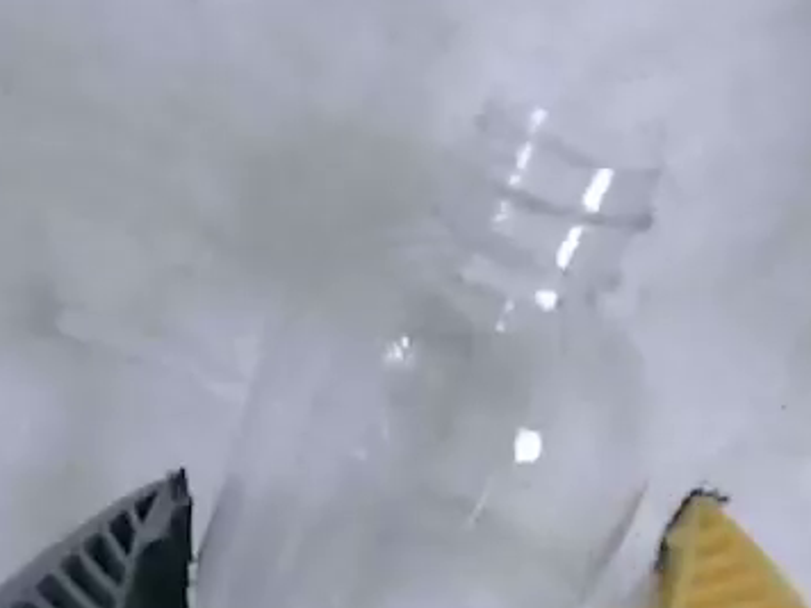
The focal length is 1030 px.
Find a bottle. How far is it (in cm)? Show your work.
Position in the image: (424, 508)
Edges: (230, 469), (588, 584)
Size in the image = sqrt((588 - 230)^2 + (584 - 469)^2) = 376 px
Actual size: about 5.3 cm
Depth = focal length * actual size / size in the image = 1030 * 5.3 / 376 = 14.5 cm
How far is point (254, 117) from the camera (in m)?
0.123
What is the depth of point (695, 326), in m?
0.133
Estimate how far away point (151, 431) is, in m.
0.140
